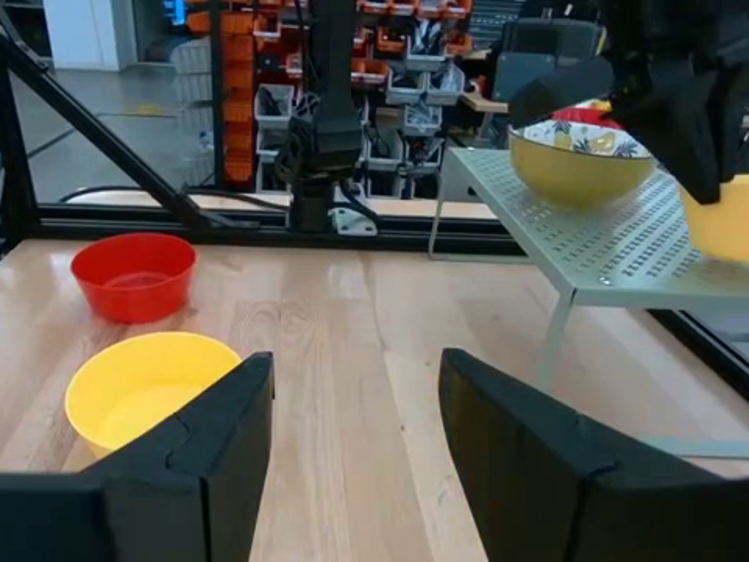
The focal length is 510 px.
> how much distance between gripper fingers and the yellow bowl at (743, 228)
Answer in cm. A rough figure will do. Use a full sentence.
The distance from the fingertips to the yellow bowl at (743, 228) is 32 cm.
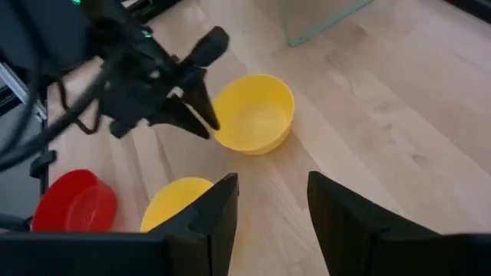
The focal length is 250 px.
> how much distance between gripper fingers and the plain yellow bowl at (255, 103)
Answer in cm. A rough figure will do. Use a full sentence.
The distance from the fingertips to the plain yellow bowl at (255, 103) is 28 cm.
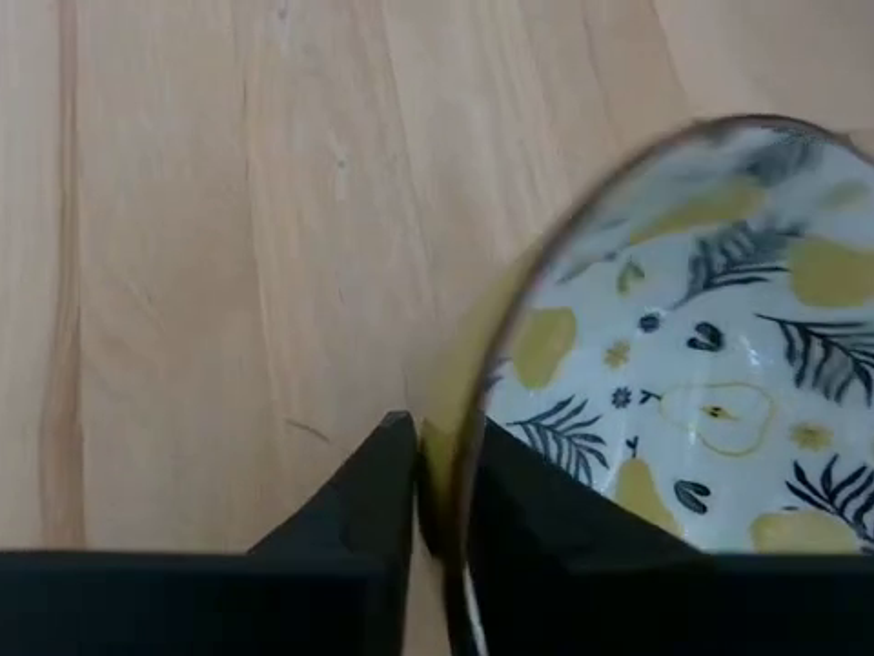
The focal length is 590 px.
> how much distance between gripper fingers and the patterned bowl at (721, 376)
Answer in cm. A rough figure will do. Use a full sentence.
The distance from the fingertips to the patterned bowl is 8 cm.
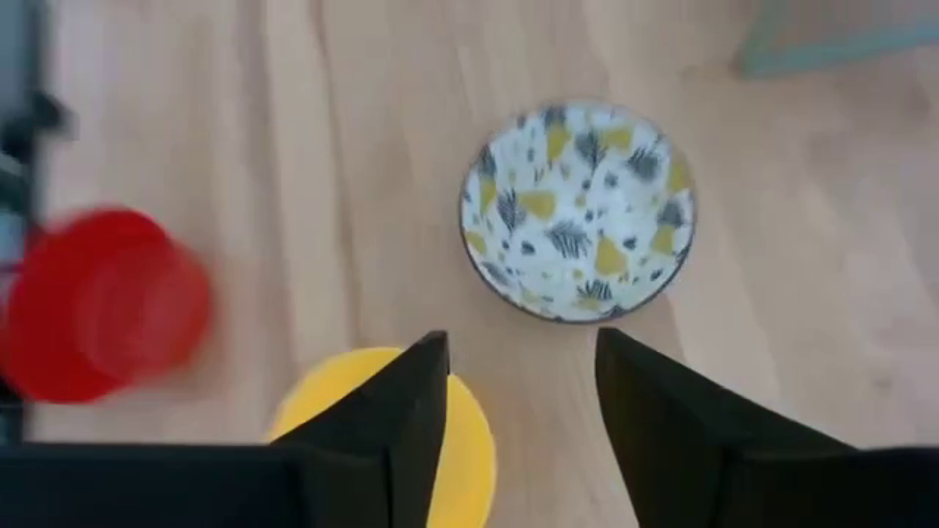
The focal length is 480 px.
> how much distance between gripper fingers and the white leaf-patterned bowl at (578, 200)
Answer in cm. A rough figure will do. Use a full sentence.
The distance from the fingertips to the white leaf-patterned bowl is 20 cm.
